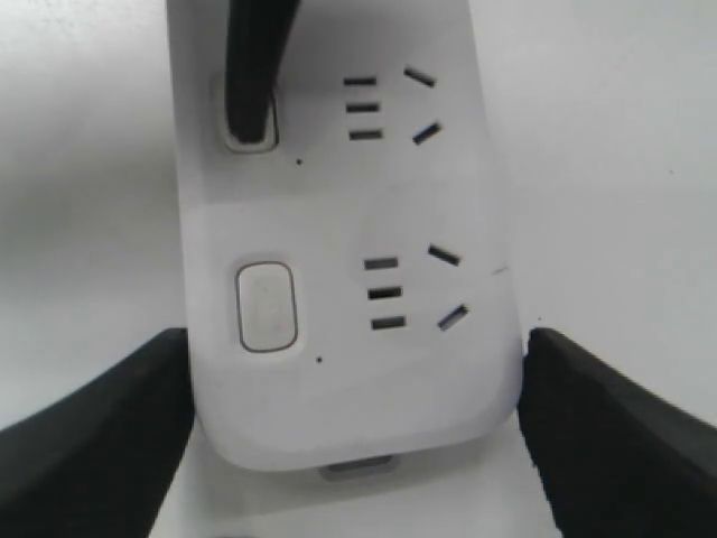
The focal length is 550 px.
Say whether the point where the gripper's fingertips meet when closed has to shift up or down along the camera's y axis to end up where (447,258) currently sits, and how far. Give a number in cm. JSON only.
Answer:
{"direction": "up", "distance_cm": 2.9}

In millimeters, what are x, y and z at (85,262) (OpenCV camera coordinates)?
(-67, 5, 137)

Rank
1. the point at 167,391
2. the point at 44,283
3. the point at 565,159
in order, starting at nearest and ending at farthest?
the point at 167,391 < the point at 44,283 < the point at 565,159

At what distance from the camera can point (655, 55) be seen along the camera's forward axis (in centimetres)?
18.2

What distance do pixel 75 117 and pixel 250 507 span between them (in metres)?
0.107

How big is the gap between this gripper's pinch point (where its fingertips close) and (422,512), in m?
0.044

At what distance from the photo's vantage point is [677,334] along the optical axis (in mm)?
164

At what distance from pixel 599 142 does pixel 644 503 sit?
121 mm

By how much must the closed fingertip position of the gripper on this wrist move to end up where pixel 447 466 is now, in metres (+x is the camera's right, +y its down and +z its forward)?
(0.022, 0.026, 0.024)

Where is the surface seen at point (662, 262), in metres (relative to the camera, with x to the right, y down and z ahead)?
(0.092, 0.006, 0.168)

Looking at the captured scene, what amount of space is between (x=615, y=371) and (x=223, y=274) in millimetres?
76

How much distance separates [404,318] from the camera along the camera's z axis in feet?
0.380

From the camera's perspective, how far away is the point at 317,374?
0.362ft

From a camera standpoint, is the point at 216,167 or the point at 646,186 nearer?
the point at 216,167

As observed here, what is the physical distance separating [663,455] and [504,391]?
4.7cm

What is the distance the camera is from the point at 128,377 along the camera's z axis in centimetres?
9.3

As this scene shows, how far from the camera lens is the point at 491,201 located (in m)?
0.126

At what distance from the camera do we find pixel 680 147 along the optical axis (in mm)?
177

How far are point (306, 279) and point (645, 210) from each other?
11.5cm

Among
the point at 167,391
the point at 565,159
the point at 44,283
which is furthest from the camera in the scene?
the point at 565,159

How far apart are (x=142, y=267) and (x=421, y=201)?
0.072 meters

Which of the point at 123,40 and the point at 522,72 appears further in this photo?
the point at 522,72

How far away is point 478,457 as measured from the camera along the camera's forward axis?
0.146 meters

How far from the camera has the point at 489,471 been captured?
0.146 m

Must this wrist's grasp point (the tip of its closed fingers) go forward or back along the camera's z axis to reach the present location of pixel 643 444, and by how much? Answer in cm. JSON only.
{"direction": "back", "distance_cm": 4.3}

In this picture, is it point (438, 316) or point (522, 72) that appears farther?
point (522, 72)

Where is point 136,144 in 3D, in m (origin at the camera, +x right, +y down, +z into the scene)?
(-0.058, -0.026, 0.145)
